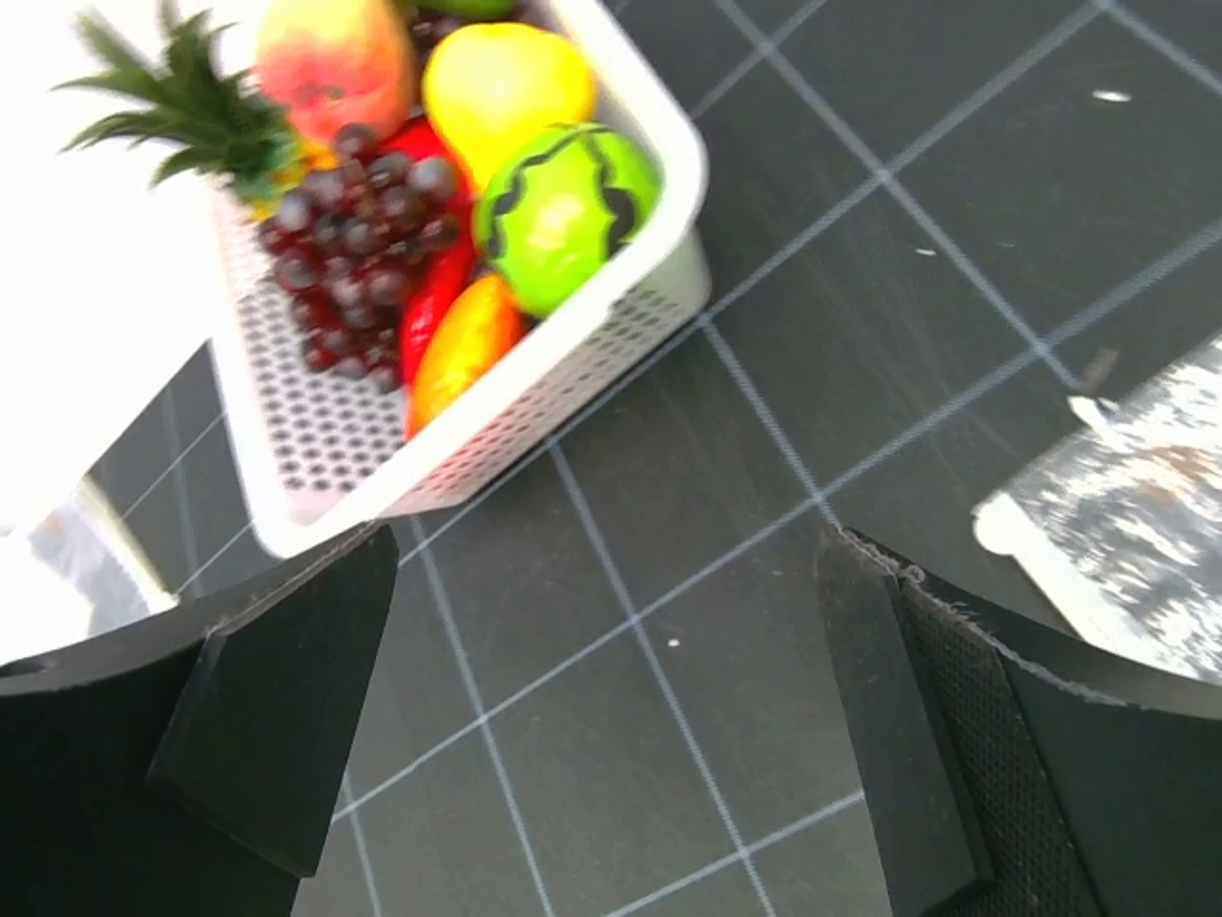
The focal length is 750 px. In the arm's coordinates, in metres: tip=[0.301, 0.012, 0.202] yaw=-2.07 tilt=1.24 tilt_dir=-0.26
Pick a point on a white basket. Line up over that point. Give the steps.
White basket: at (329, 467)
Where the gripper would land: (866, 615)
Error right in the picture ~ -0.242 m
Error up in the picture ~ 0.079 m
Picture right, in the arm's axes = (cos(yaw), sin(yaw)) = (cos(-2.07), sin(-2.07)) = (-0.479, -0.878)
Picture up, in the arm's axes = (-sin(yaw), cos(yaw)) = (0.878, -0.479)
Move = error right * picture right + error up * picture up = -0.242 * (-0.479, -0.878) + 0.079 * (0.878, -0.479) = (0.185, 0.175) m
New position = tip + move = (0.301, 0.012) + (0.185, 0.175) = (0.486, 0.187) m
Length of the move = sqrt(0.185**2 + 0.175**2) = 0.255 m
Lined up before moving (within 0.02 m)? 0.255 >= 0.02, so no
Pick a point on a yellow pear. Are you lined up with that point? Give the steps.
Yellow pear: at (503, 81)
Where the gripper would land: (866, 615)
Error right in the picture ~ -0.096 m
Error up in the picture ~ 0.215 m
Picture right, in the arm's axes = (cos(yaw), sin(yaw)) = (cos(-2.07), sin(-2.07)) = (-0.479, -0.878)
Picture up, in the arm's axes = (-sin(yaw), cos(yaw)) = (0.878, -0.479)
Move = error right * picture right + error up * picture up = -0.096 * (-0.479, -0.878) + 0.215 * (0.878, -0.479) = (0.235, -0.019) m
New position = tip + move = (0.301, 0.012) + (0.235, -0.019) = (0.536, -0.007) m
Length of the move = sqrt(0.235**2 + (-0.019)**2) = 0.236 m
Lined up (within 0.02 m)? 0.236 >= 0.02, so no
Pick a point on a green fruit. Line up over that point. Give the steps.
Green fruit: at (575, 195)
Where the gripper would land: (866, 615)
Error right in the picture ~ -0.062 m
Error up in the picture ~ 0.149 m
Picture right, in the arm's axes = (cos(yaw), sin(yaw)) = (cos(-2.07), sin(-2.07)) = (-0.479, -0.878)
Picture up, in the arm's axes = (-sin(yaw), cos(yaw)) = (0.878, -0.479)
Move = error right * picture right + error up * picture up = -0.062 * (-0.479, -0.878) + 0.149 * (0.878, -0.479) = (0.161, -0.017) m
New position = tip + move = (0.301, 0.012) + (0.161, -0.017) = (0.462, -0.005) m
Length of the move = sqrt(0.161**2 + (-0.017)**2) = 0.162 m
Lined up before moving (within 0.02 m)? 0.162 >= 0.02, so no
